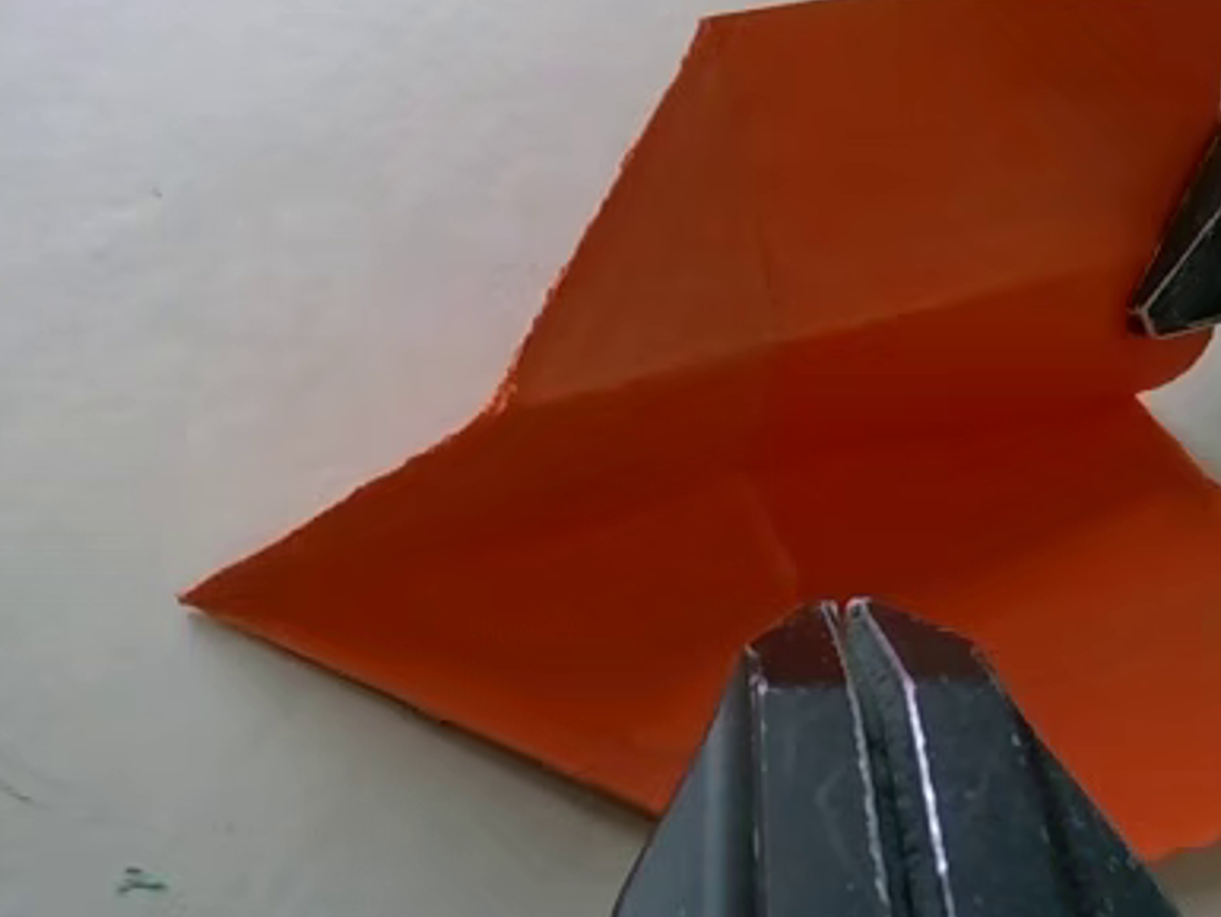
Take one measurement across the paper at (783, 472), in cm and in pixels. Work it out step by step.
Real size ≈ 13.8 cm
Edge pixels: (200, 607), (1143, 389)
Apparent size = sqrt((1143 - 200)^2 + (607 - 389)^2) = 968 px
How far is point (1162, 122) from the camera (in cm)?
15.9
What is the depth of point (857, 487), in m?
0.170
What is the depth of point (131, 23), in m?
0.211
